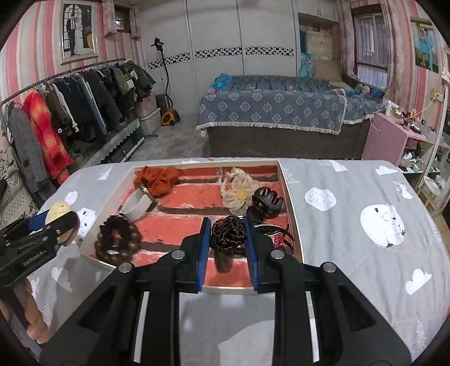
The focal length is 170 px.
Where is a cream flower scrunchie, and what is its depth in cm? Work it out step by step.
Position in the image: (236, 200)
Edges: (229, 210), (245, 172)
Apparent span = √((245 - 229)² + (210 - 172)²) = 41 px
True span ≈ 7.2 cm
Distance from the camera = focal length × true span / apparent span = 170 × 7.2 / 41 = 29.9 cm
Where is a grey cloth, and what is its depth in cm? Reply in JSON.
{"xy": [332, 231], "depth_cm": 21.7}
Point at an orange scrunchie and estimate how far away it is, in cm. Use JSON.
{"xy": [158, 181], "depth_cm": 32.6}
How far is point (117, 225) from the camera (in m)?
0.24
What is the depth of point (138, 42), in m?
2.31
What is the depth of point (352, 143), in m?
1.39
